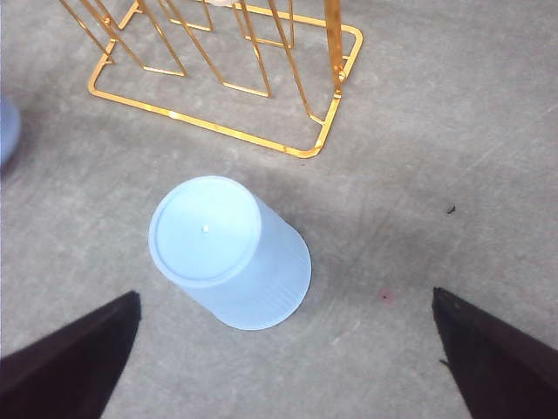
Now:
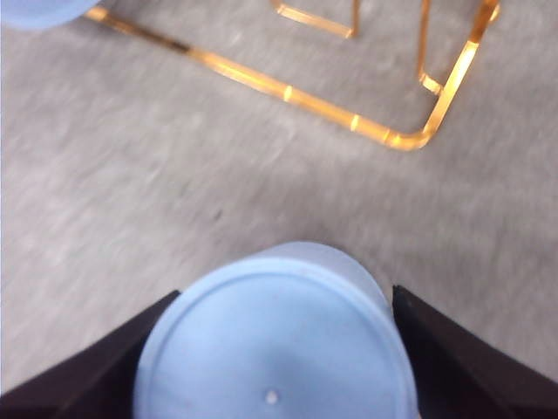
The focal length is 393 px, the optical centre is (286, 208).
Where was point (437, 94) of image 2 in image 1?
[321, 125]
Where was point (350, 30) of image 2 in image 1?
[266, 93]
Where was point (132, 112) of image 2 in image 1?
[132, 154]
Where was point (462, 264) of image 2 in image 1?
[344, 221]
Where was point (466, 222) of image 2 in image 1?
[344, 196]
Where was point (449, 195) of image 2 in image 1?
[333, 182]
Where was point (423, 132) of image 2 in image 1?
[315, 147]
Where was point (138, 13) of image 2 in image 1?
[134, 93]
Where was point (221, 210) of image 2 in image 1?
hidden
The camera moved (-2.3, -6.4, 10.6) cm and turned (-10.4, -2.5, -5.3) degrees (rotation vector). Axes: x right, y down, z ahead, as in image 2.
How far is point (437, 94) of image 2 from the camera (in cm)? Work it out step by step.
In image 1: (321, 125)
Lens distortion: small
Without the rotation = (321, 125) rotated by (10.4, 2.5, 5.3) degrees = (352, 51)
Parallax in x = 352 - 437 = -85 px
Pixels from centre = 352 - 286 = 66 px
Depth = (focal length × move right - pixels from centre × move ahead) / parallax = (393 × (-2.3) - 66 × 10.6) / (-85) = (-903.9 - 699.6) / (-85) = -1603.5 / (-85) = 18.9 cm
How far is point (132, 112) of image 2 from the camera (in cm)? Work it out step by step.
In image 1: (132, 154)
Lens distortion: small
Without the rotation = (132, 154) rotated by (10.4, 2.5, 5.3) degrees = (154, 66)
Parallax in y = 66 - 112 = -46 px
Pixels from centre = 66 - 208 = -142 px
Depth = (focal length × move down - pixels from centre × move ahead) / parallax = (393 × (-6.4) - (-142) × 10.6) / (-46) = (-2515.2 - (-1505.2)) / (-46) = -1010 / (-46) = 22.0 cm
